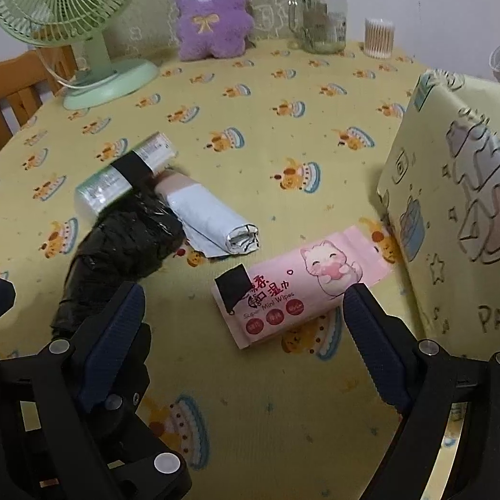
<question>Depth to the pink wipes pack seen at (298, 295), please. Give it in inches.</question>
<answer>5.6 inches</answer>
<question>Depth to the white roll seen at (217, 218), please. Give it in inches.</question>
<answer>6.6 inches</answer>
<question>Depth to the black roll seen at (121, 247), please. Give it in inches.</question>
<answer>5.9 inches</answer>
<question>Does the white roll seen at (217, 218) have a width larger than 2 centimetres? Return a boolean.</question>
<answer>True</answer>
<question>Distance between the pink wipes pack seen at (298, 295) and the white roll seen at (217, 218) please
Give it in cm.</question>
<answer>6.3 centimetres</answer>
